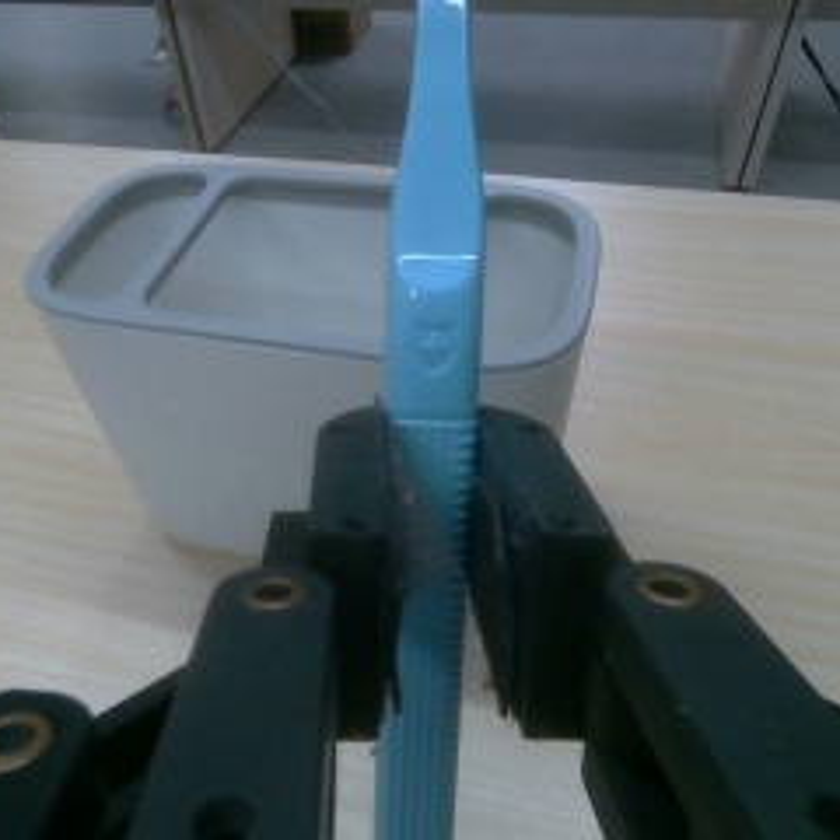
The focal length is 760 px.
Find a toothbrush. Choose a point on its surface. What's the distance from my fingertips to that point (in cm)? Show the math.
Where the fingertips would meet: pixel (419, 464), depth ~ 11.2 cm
Toothbrush: pixel (435, 288), depth ~ 8.8 cm
Forward = object depth - fingertip depth = 8.8 - 11.2 = -2.4 cm
Right of the fingertips ~ 0.0 cm
Down from the fingertips ~ -2.2 cm
Straight-line distance = sqrt(forward**2 + right**2 + down**2) = sqrt((-2.4)**2 + 0.0**2 + (-2.2)**2) = 3.3 cm
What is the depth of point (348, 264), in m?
0.247
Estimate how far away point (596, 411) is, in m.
0.304
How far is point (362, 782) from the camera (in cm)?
21.7
